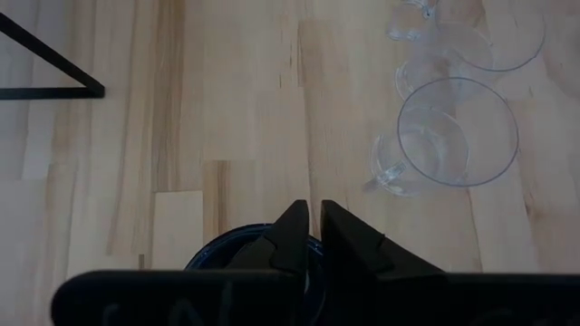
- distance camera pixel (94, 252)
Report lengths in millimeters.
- The camera is 242 mm from pixel (94, 252).
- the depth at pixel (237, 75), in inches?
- Depth: 10.8 in.
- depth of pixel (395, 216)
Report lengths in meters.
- 0.250 m from the camera.
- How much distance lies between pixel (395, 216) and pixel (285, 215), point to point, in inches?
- Looks like 7.3 in.
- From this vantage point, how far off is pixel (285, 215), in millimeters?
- Pixel (285, 215) sits about 90 mm away.
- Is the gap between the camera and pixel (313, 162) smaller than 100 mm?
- no
